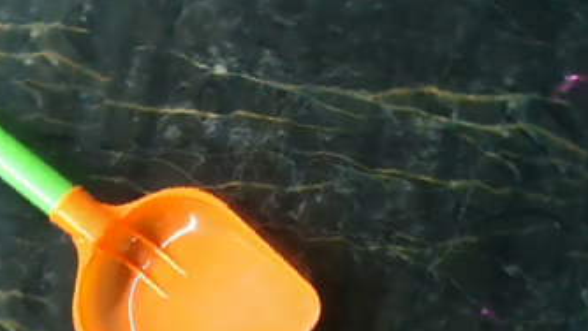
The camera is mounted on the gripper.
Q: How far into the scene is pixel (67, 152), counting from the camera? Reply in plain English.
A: Relative to the camera, pixel (67, 152) sits at a depth of 42.4 cm.
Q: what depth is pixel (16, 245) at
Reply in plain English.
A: Pixel (16, 245) lies at roughly 42.5 cm from the camera.
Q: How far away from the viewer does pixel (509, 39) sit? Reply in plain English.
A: The camera is separated from pixel (509, 39) by 42.7 cm.
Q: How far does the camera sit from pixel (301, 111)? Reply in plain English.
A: From the look of it, pixel (301, 111) is 42.6 cm from the camera.
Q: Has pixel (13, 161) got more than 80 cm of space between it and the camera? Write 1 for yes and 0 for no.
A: 0
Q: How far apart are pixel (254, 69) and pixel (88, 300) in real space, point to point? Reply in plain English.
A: The distance from pixel (254, 69) to pixel (88, 300) is 14.8 cm.
